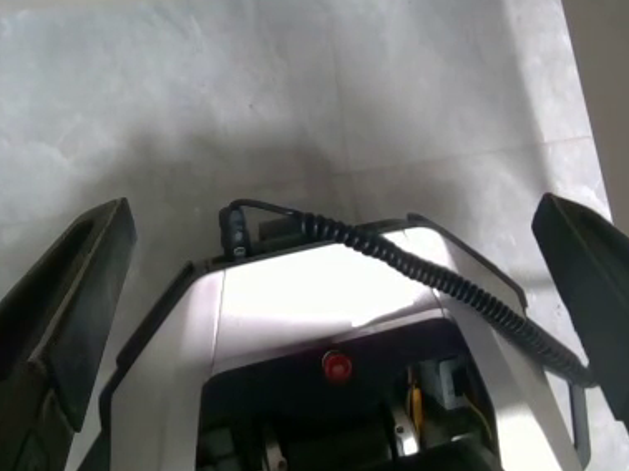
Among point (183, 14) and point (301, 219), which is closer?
point (301, 219)

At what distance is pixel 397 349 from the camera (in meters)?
0.54

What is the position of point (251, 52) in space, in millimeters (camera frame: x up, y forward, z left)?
(241, 706, 84)

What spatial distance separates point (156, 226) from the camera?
27.42 inches

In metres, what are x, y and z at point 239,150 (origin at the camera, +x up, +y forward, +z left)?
(0.114, 0.716, 0.101)

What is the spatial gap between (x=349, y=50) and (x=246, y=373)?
464 millimetres

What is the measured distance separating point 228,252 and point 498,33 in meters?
0.55

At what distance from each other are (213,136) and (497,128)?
0.42m

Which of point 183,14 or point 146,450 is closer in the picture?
point 146,450

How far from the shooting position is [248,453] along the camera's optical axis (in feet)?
1.86

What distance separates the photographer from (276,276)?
49.7 centimetres

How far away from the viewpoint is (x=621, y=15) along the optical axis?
0.62 metres

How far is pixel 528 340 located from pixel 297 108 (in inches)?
16.08

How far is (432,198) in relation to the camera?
2.626ft

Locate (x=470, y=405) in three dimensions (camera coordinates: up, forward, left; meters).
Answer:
(-0.196, 0.626, -0.179)

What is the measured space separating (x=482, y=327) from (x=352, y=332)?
0.14 m

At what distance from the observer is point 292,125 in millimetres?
732

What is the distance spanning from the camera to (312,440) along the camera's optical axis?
58.3cm

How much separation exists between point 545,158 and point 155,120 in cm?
57.9

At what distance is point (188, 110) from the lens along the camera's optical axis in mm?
691

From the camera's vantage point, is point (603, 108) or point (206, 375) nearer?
point (206, 375)
